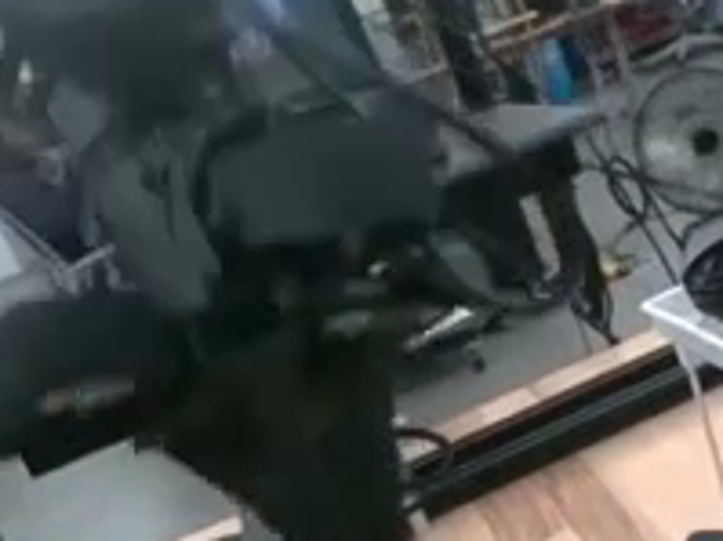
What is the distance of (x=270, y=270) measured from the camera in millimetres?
377

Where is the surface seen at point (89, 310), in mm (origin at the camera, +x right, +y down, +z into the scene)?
(-74, 12, 359)

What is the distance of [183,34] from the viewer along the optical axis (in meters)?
0.365

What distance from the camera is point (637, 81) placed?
15.811ft

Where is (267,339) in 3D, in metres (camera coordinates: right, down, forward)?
(-0.027, 0.022, 0.378)

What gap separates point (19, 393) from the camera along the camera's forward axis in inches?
13.85

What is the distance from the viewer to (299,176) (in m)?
0.367

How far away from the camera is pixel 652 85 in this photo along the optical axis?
4.767m

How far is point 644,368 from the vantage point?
33.28 inches

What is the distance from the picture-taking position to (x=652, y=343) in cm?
88.4

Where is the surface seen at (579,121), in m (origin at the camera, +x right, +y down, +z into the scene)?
(0.249, -0.170, 1.341)

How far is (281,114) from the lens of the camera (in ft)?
1.197
